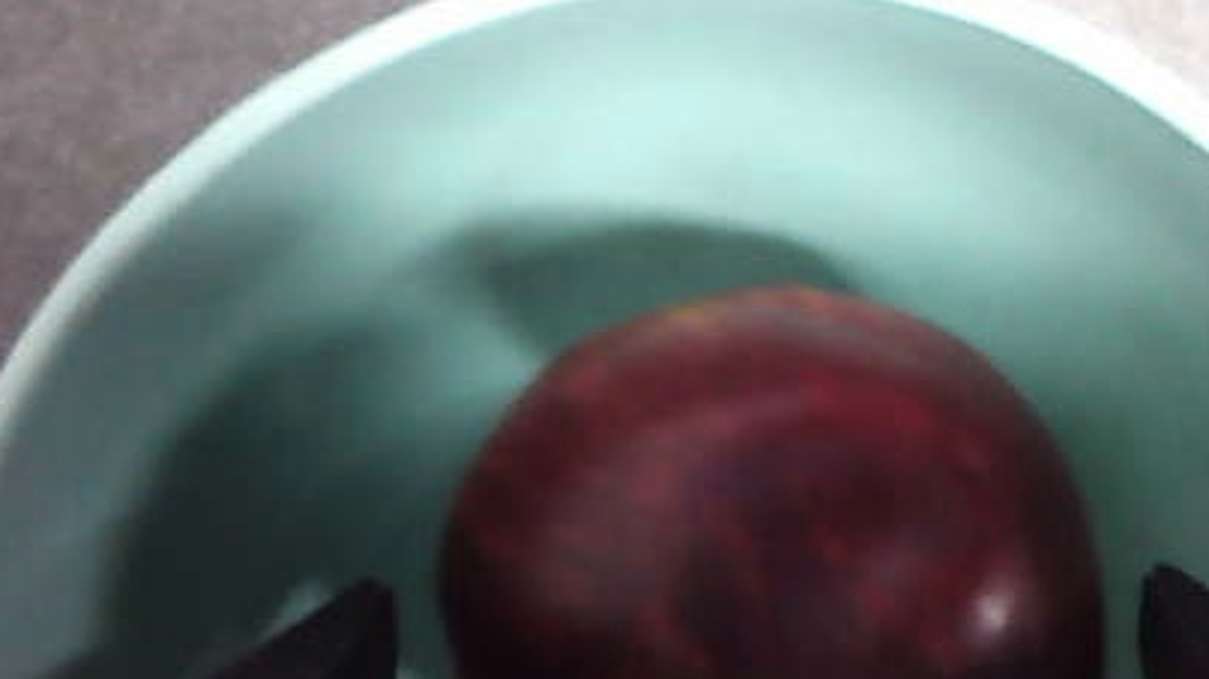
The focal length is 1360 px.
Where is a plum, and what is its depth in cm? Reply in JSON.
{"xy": [779, 638], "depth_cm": 9.6}
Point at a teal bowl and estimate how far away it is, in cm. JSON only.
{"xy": [187, 255], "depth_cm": 10.5}
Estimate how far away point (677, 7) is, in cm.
10.8
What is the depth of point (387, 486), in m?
0.144
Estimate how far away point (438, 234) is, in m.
0.129
